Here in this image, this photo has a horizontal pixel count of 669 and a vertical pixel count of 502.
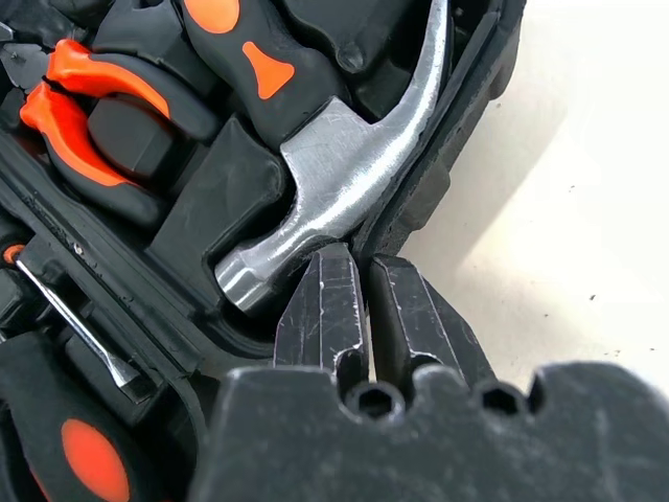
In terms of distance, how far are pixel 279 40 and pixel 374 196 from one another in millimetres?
59

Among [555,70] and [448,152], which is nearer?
[448,152]

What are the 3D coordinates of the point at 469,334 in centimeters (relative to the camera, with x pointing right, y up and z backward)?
(2.3, -1.4, -6.9)

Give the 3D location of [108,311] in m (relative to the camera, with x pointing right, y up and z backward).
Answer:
(-0.071, -0.021, -0.132)

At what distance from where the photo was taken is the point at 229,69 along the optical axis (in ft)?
0.419

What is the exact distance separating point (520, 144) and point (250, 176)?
85mm

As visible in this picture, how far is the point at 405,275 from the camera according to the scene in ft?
0.276

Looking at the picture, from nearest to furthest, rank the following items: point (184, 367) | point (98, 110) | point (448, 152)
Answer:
point (448, 152) → point (184, 367) → point (98, 110)

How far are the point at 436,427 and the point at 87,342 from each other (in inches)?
5.03

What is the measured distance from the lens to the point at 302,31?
123 millimetres

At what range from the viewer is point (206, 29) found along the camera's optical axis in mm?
131

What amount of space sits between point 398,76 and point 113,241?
0.332ft

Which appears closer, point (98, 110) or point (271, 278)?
point (271, 278)

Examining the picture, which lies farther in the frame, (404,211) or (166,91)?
(166,91)

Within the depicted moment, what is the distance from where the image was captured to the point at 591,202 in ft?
0.397

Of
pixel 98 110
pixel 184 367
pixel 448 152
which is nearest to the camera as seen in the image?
pixel 448 152

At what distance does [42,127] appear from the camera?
0.157m

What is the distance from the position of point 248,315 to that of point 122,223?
0.194 ft

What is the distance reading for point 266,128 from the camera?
120 mm

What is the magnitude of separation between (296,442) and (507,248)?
101 mm

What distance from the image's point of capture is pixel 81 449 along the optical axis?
0.129 m

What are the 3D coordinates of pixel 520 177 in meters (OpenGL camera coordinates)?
(0.059, 0.022, -0.129)

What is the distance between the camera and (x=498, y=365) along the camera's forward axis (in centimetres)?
11.7
